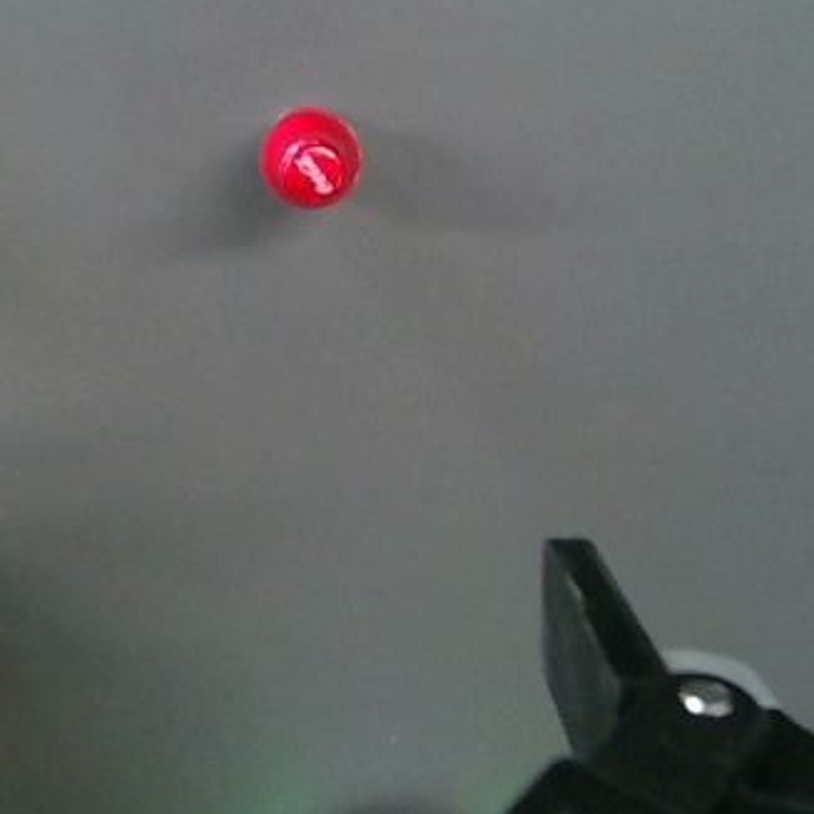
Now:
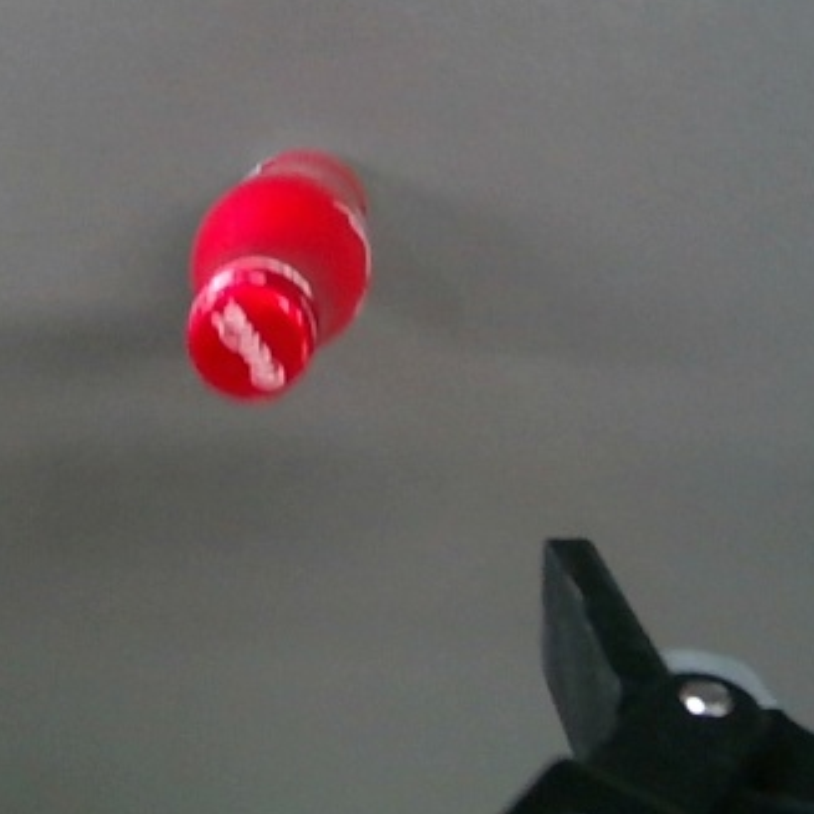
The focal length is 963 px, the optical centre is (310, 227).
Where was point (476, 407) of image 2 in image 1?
[419, 269]
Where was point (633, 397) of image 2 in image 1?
[516, 256]
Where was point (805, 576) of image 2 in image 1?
[631, 365]
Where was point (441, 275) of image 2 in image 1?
[392, 186]
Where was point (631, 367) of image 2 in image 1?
[513, 237]
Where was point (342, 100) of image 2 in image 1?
[324, 79]
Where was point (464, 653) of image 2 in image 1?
[421, 433]
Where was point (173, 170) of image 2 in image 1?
[219, 129]
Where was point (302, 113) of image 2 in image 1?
[299, 88]
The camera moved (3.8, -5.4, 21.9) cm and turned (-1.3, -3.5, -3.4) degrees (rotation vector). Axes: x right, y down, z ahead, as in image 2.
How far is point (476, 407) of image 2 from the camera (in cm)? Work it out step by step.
Same point in image 1: (419, 269)
Lens distortion: small
Without the rotation = (419, 269) rotated by (1.3, 3.5, 3.4) degrees = (477, 256)
Disparity in y = 256 - 407 = -151 px
Pixels from centre = 256 - 227 = 29 px
Depth = (focal length × move down - pixels from centre × move ahead) / disparity = (963 × (-5.4) - 29 × 21.9) / (-151) = (-5200.2 - 635.1) / (-151) = -5835.3 / (-151) = 38.6 cm
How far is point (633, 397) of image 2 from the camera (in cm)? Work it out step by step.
Same point in image 1: (516, 256)
Lens distortion: small
Without the rotation = (516, 256) rotated by (1.3, 3.5, 3.4) degrees = (577, 249)
Disparity in y = 249 - 397 = -148 px
Pixels from centre = 249 - 227 = 22 px
Depth = (focal length × move down - pixels from centre × move ahead) / disparity = (963 × (-5.4) - 22 × 21.9) / (-148) = (-5200.2 - 481.8) / (-148) = -5682 / (-148) = 38.4 cm
